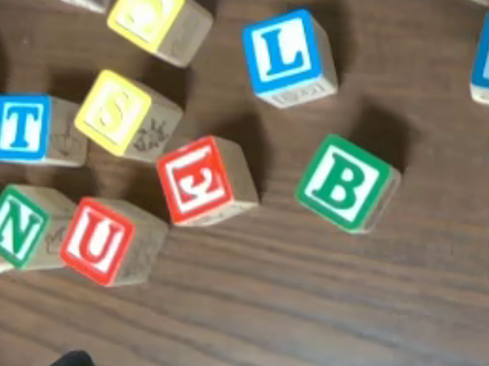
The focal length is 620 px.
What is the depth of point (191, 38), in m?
0.286
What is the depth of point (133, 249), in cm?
26.6
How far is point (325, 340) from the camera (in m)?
0.266
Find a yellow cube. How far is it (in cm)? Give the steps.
Location: (129, 117)
Opposite edges: (88, 97), (165, 140)
Span in the image = √((165 - 88)² + (140 - 97)²) = 88 px
True span ≈ 3.9 cm
Depth = focal length · true span / span in the image = 620 · 3.9 / 88 = 27.5 cm
